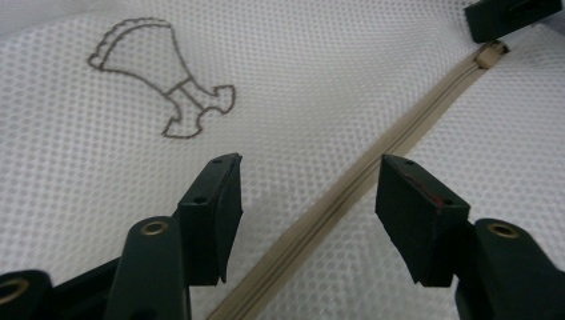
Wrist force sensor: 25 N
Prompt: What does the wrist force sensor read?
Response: The wrist force sensor reads 25 N.

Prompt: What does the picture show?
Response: Two dark gripper fingers are over white mesh fabric with a beige zipper running diagonally across it and a stitched gray outline at the upper left.

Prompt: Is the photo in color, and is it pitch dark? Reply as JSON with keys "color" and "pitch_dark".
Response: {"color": true, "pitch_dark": false}

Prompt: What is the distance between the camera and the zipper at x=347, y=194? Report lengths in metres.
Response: 0.139

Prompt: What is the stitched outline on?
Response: The white mesh fabric

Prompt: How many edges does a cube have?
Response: A cube has 12 edges.

